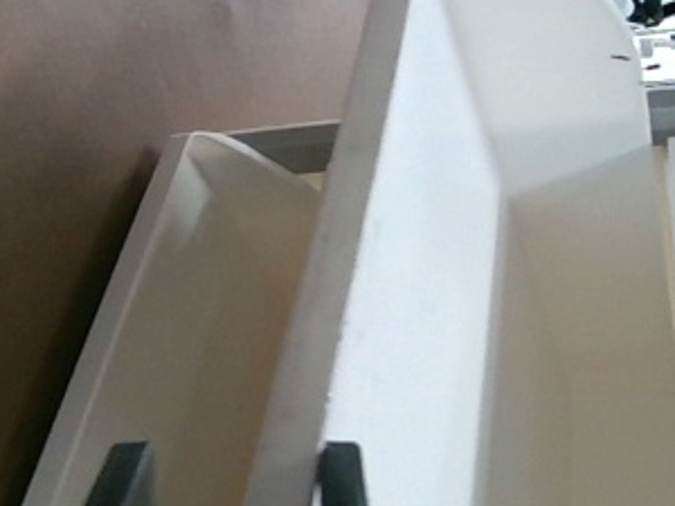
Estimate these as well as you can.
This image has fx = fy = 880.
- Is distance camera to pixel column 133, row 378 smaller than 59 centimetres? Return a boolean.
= true
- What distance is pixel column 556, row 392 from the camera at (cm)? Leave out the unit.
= 32.2
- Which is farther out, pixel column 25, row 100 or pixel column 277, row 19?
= pixel column 277, row 19
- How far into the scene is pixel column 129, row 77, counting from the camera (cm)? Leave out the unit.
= 36.0
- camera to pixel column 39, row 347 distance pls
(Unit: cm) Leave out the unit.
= 30.4
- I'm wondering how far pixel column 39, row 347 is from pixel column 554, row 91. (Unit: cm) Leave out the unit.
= 20.2
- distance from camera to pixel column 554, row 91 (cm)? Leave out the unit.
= 30.7
